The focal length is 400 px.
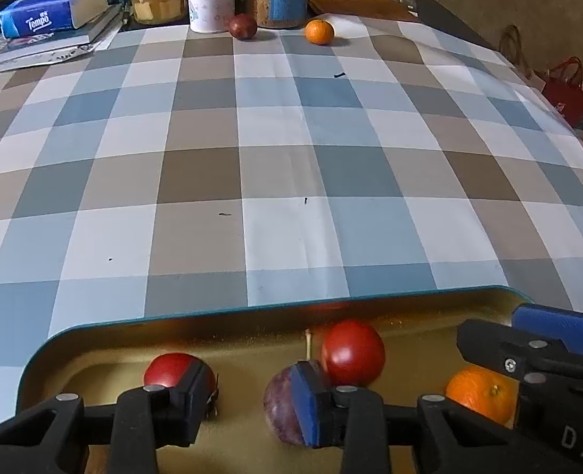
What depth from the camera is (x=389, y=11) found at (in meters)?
0.59

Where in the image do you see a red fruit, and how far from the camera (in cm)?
(353, 351), 19.4 cm

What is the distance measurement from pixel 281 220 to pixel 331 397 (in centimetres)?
18.9

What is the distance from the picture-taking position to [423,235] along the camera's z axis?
290 millimetres

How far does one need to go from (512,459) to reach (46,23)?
27.62 inches

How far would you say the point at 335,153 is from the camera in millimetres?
340

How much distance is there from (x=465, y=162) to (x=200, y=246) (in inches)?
10.32

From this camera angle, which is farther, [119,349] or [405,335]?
[405,335]

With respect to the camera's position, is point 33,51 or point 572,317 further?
point 33,51

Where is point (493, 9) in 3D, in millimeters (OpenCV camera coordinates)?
(1005, -1127, 1526)

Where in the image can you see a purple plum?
(279, 405)

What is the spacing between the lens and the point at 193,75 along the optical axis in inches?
16.43

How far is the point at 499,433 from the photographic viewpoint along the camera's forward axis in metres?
0.07

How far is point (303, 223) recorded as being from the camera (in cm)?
28.5

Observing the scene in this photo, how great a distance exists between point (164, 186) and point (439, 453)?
27.8 cm

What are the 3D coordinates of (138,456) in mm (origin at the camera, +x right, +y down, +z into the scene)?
(-29, 41, 63)

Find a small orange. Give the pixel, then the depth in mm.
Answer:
[319,31], 475 mm

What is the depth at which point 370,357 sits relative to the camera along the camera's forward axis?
194mm

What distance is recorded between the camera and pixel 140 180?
11.86 inches
